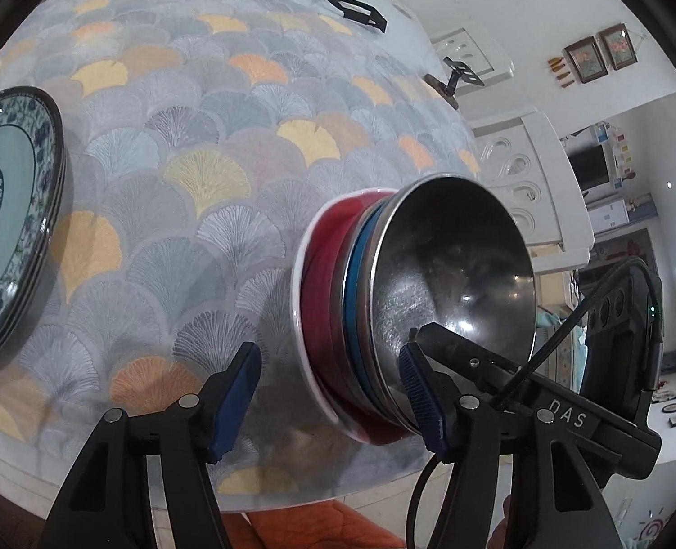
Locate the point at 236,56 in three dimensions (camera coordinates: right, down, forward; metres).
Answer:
(-0.090, -0.199, 0.180)

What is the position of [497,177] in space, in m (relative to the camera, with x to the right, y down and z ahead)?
(0.314, -0.188, 0.452)

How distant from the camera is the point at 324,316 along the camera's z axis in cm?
10.0

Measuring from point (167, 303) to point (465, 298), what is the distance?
169 millimetres

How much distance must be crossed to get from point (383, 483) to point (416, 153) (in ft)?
1.094

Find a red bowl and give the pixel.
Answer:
(323,290)

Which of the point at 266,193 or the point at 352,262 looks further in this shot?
the point at 266,193

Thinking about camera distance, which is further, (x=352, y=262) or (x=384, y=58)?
(x=384, y=58)

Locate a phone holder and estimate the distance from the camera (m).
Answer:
[458, 72], 0.397 m

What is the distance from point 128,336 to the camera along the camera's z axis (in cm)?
11.0

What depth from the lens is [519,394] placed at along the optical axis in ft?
0.283

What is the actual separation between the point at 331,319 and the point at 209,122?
0.533 feet

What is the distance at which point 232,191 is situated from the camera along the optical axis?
0.524 ft

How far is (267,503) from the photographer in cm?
13.2

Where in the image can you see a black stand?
(354, 9)

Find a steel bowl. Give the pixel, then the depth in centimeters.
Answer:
(458, 263), 15.0 centimeters

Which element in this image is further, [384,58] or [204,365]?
[384,58]

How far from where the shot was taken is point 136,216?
123mm

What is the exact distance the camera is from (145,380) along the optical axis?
0.359 ft

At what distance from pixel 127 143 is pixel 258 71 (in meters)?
0.135

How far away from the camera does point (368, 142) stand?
0.243 metres
